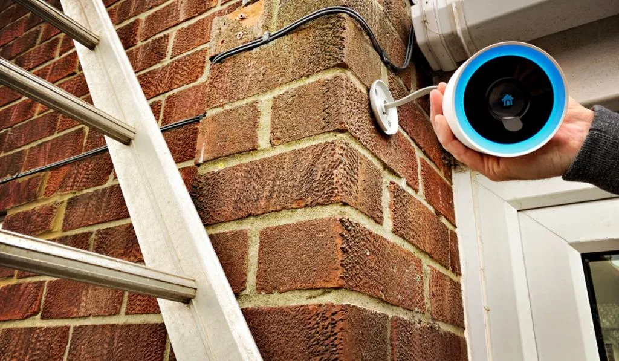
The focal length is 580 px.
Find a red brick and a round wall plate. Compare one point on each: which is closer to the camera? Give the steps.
Red brick: at (291, 184), depth: about 57.7 cm
Round wall plate: at (379, 107), depth: about 63.8 cm
Depths: 57.7 < 63.8
Closer: red brick
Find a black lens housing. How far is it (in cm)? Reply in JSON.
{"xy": [508, 98], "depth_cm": 49.8}
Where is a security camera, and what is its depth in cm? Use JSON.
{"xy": [494, 99], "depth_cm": 50.2}
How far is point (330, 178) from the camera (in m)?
0.551
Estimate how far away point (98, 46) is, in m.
0.751
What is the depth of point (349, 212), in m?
0.545
